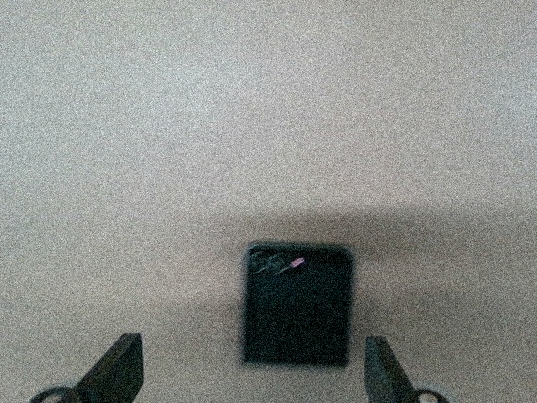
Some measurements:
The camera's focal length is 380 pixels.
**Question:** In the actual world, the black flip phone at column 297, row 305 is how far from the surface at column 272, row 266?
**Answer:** 0.032m

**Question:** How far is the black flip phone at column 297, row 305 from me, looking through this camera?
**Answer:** 0.255m

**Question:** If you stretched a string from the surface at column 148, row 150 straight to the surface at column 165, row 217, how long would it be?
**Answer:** 0.046m

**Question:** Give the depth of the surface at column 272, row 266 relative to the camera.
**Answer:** 0.253m

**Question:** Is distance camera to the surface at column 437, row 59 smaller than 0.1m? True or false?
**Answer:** false

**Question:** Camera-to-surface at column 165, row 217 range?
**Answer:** 0.256m

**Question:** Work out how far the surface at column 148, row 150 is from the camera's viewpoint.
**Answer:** 0.250m

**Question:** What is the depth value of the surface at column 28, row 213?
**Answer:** 0.258m

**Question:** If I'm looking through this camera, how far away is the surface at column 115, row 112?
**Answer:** 0.248m

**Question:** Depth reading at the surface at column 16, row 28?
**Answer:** 0.243m

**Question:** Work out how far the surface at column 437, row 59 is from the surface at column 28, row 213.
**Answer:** 0.288m

